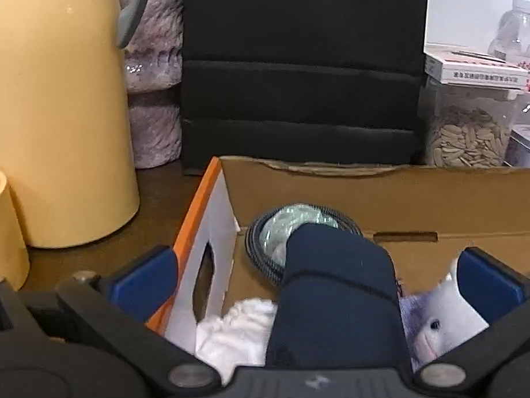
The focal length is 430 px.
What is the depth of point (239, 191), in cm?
34.2
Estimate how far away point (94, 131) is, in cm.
30.9
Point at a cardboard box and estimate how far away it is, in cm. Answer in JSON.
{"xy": [393, 194], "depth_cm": 35.2}
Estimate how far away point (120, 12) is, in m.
0.30
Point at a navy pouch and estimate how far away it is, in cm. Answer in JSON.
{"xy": [336, 304], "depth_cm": 20.3}
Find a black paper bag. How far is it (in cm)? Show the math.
Location: (307, 21)
Endpoints: (182, 21), (425, 33)
Size in pixels = √((425 − 182)² + (33 − 21)²) = 243 px
Real size ≈ 25.2 cm
Distance from the camera = focal length × real size / size in pixels = 430 × 25.2 / 243 = 44.6 cm
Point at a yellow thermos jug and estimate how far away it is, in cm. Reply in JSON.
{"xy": [53, 102], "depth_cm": 27.6}
